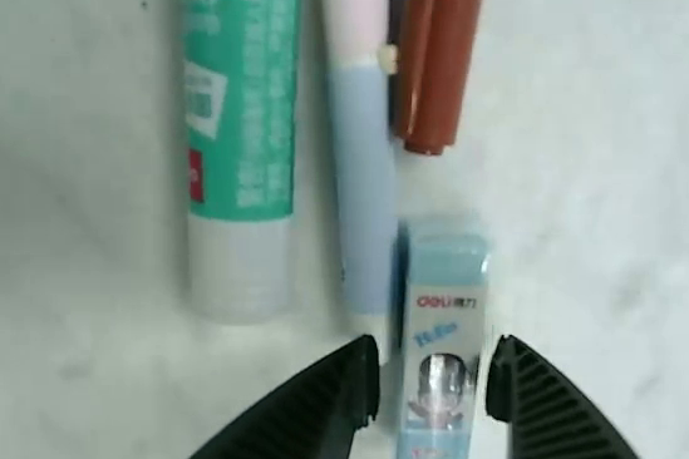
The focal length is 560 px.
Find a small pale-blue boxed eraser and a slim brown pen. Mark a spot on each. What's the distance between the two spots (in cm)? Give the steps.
Small pale-blue boxed eraser: at (442, 350), depth: about 14.4 cm
Slim brown pen: at (437, 50), depth: about 11.9 cm
Gap in the image plane: about 6.6 cm
Depth gap = 14.4 - 11.9 = 2.5 cm
Total distance = sqrt(gap in the image plane^2 + depth gap^2) = sqrt(6.6^2 + 2.5^2) = 7.1 cm
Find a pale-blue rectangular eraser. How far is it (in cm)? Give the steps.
Pixel: (442, 275)
Opposite edges: (400, 352), (479, 356)
Size in the image = sqrt((479 - 400)^2 + (356 - 352)^2) = 79 px
Actual size: about 2.0 cm
Depth = focal length * actual size / size in the image = 560 * 2.0 / 79 = 14.2 cm
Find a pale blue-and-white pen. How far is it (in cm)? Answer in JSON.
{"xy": [364, 162], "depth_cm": 13.1}
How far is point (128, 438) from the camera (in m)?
0.172
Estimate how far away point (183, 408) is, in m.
0.169
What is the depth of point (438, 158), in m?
0.147
